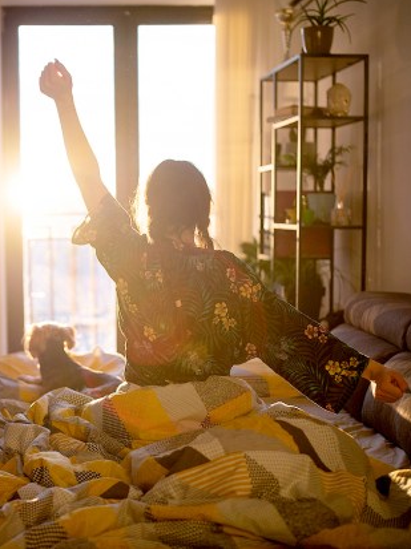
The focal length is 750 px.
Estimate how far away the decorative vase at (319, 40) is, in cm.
330.5
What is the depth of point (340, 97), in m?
3.248
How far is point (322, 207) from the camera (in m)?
3.395
